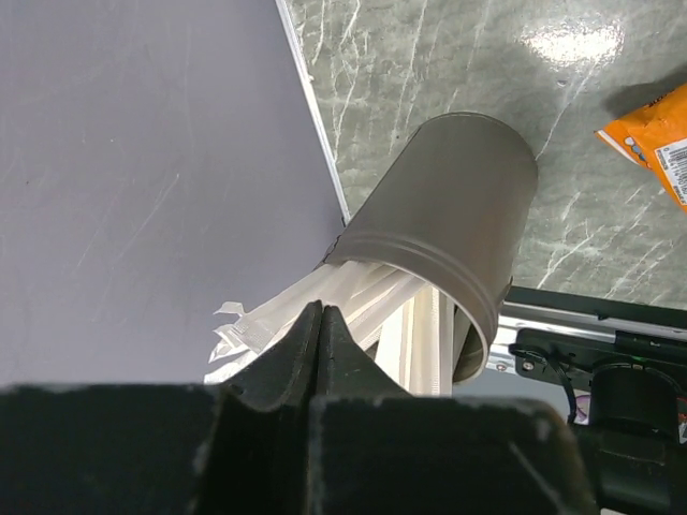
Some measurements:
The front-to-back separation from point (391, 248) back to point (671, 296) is 11 centimetres.
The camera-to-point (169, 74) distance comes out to 27 centimetres.
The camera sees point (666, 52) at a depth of 22 centimetres.
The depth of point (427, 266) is 20 centimetres.
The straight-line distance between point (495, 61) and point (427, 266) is 15 centimetres.
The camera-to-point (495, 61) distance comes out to 26 centimetres.
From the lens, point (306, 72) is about 33 centimetres away.
